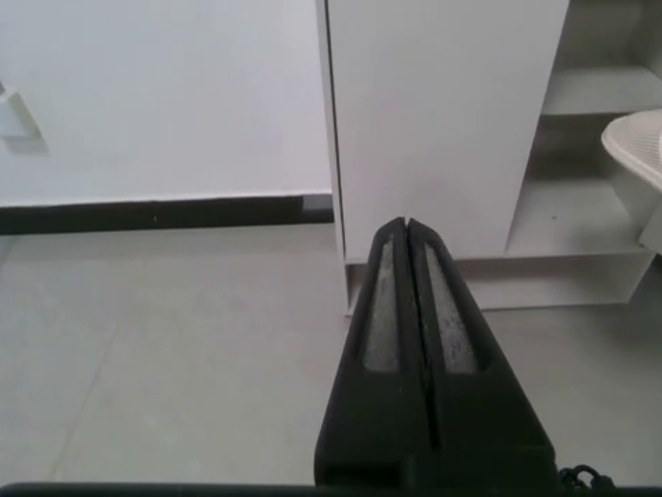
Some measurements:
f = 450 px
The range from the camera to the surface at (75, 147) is 30.7 inches.
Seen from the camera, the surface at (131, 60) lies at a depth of 27.0 inches.
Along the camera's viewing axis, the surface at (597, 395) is 23.8 inches out.
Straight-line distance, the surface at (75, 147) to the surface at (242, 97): 11.8 inches.
